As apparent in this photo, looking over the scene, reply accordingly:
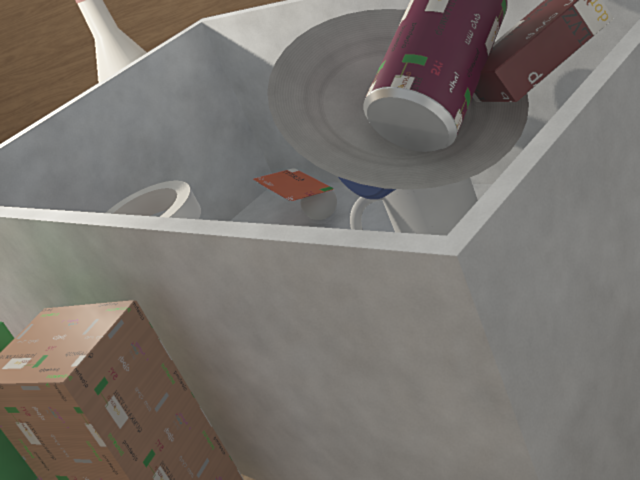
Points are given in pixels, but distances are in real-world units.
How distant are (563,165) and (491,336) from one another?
0.089 metres

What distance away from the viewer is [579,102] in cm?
37.8

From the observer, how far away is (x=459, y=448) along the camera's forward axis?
38.7 centimetres

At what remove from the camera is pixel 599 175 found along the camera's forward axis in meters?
0.387

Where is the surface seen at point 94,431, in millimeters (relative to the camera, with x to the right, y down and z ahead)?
(-118, 100, 425)

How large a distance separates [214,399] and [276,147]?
1.642 ft

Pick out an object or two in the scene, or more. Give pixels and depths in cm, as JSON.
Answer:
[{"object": "card", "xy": [293, 184], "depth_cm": 87.6}, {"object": "can", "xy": [432, 71], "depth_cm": 52.1}]

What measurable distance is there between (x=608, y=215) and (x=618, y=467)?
0.436 ft

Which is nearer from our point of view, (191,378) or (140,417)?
(140,417)

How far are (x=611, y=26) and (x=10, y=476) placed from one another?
21.15 inches

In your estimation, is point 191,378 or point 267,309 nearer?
point 267,309

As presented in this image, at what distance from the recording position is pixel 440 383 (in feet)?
1.196

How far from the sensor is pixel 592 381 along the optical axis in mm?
394

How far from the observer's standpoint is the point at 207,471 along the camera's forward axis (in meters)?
0.495

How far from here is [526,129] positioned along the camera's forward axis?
0.744 meters

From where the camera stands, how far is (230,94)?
38.26 inches

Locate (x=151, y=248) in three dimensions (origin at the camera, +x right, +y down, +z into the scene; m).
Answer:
(-0.096, 0.005, 0.463)

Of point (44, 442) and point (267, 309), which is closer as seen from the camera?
point (267, 309)
